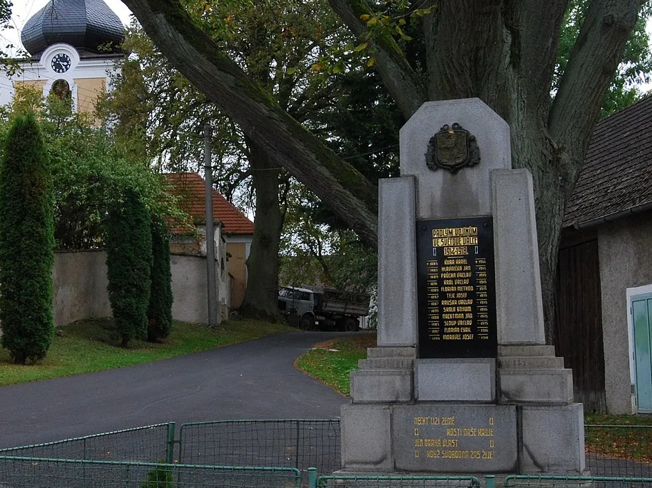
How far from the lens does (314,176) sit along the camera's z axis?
8.25m

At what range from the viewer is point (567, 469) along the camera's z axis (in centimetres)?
729

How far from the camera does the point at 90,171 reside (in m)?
30.1

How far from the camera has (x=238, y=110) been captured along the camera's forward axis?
8.40 m

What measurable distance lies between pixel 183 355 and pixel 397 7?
57.0 ft

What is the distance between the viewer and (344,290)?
5057 centimetres

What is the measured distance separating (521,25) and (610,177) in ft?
35.9

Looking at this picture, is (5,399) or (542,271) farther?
(5,399)

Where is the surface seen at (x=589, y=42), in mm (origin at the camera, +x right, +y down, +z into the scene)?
(2094, -1627, 8539)

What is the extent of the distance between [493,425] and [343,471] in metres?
1.13

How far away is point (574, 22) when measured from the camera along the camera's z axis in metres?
30.7

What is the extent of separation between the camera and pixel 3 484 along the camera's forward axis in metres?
6.10

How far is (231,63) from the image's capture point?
8.52 m

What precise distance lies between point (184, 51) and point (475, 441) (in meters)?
3.80

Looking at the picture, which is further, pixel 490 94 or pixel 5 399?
pixel 5 399

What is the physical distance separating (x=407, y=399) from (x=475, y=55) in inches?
106

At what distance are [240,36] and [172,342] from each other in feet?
32.0

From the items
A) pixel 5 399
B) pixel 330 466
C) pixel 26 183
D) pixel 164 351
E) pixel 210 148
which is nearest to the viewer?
pixel 330 466

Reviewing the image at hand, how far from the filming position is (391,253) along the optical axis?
7819 mm

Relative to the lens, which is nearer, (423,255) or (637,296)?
(423,255)

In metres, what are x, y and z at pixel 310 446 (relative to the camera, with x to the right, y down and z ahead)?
(-0.15, 1.81, 9.38)

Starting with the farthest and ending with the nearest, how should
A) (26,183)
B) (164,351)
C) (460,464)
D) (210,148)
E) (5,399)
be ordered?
(210,148), (164,351), (26,183), (5,399), (460,464)

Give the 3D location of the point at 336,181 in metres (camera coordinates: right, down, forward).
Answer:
(0.08, -0.49, 8.21)
